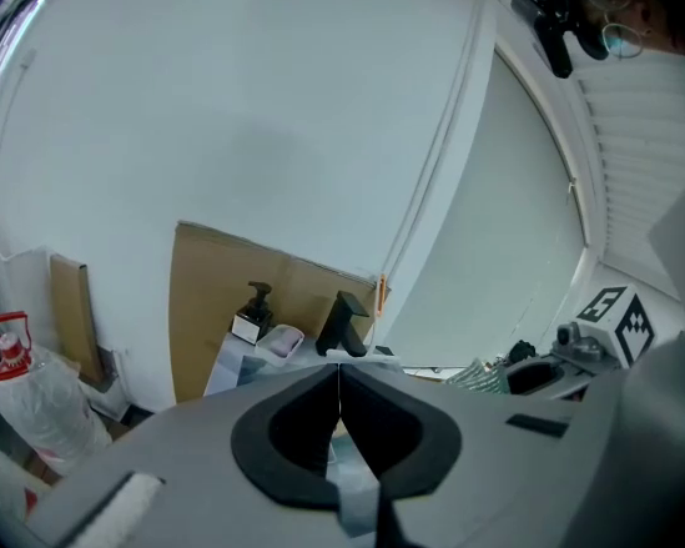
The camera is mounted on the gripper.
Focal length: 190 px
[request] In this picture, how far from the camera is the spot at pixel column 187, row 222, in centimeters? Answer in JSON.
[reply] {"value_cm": 37.4}
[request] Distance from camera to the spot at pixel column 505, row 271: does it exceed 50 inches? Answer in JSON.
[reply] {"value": false}
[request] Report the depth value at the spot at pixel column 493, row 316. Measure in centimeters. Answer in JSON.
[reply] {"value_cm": 96.5}
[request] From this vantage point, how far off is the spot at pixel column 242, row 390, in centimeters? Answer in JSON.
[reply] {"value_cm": 6.9}
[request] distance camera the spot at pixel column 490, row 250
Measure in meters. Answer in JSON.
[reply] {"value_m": 0.770}
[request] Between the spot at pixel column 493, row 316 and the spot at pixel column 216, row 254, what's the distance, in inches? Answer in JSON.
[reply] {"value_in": 54.4}
